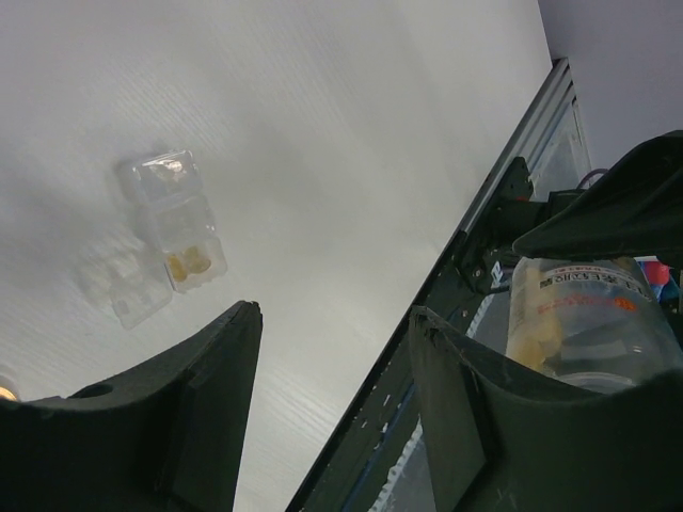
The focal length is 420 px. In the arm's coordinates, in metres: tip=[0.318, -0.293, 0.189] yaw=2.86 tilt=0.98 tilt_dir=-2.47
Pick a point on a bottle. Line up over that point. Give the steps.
Bottle: at (589, 325)
Going straight down, the gripper lands at: (166, 260)
Offset right in the image ≈ 0.051 m
Offset up in the image ≈ -0.001 m
Image right, in the arm's axes = (cos(yaw), sin(yaw)) = (cos(2.86), sin(2.86)) = (-0.961, 0.278)
Image up, in the arm's axes = (-sin(yaw), cos(yaw)) = (-0.278, -0.961)
Move = offset right × image right + offset up × image up = 0.051 × (-0.961, 0.278) + (-0.001) × (-0.278, -0.961) = (-0.049, 0.015) m
New position = tip + move = (0.318, -0.293) + (-0.049, 0.015) = (0.269, -0.278) m
Length of the move = √((-0.049)² + 0.015²) = 0.051 m
Lined up to begin with (within 0.02 m)? 0.051 ≥ 0.02, so no
